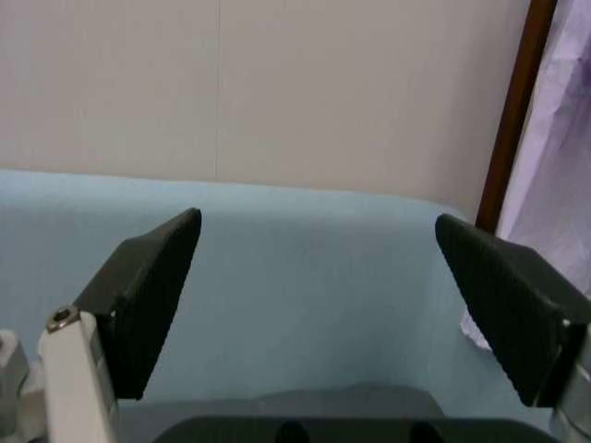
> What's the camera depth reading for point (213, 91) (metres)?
0.612 m.
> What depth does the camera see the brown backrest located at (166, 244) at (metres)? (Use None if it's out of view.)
None
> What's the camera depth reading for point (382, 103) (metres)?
0.693 m.
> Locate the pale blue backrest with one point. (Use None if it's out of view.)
(305, 304)
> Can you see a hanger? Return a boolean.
False
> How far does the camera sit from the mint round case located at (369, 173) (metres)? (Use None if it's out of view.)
None
